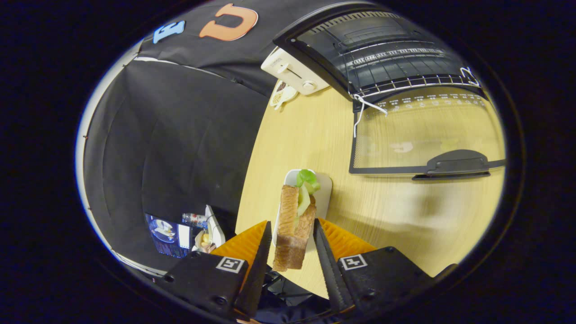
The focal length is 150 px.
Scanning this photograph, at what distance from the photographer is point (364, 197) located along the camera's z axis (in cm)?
17.1

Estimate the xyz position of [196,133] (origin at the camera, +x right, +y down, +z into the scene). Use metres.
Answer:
(-0.518, -0.215, 0.661)

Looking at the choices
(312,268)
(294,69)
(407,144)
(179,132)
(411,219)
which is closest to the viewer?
(411,219)

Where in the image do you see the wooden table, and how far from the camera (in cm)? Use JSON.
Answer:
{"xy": [387, 215], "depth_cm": 13.9}

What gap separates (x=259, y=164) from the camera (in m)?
0.41

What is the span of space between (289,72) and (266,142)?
246 millimetres

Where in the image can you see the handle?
(454, 164)

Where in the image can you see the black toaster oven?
(383, 53)

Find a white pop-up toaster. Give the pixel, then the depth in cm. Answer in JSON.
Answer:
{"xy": [292, 71], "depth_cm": 23.3}

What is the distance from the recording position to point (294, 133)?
33.7 centimetres

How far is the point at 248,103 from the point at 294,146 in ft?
2.18

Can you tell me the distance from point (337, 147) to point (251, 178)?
0.956 feet

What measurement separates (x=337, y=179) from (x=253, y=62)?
77.1cm

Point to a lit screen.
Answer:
(168, 233)

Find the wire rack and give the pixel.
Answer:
(405, 83)

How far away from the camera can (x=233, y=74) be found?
64.1 cm

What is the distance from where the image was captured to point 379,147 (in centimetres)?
17.7

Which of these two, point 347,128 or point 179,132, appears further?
point 179,132

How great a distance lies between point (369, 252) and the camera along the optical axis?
2.61 inches

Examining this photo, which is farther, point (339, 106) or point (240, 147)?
point (240, 147)

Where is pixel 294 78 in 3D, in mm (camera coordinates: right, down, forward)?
(5, -214, 253)

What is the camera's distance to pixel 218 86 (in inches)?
25.98

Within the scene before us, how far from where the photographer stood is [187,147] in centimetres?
64.8
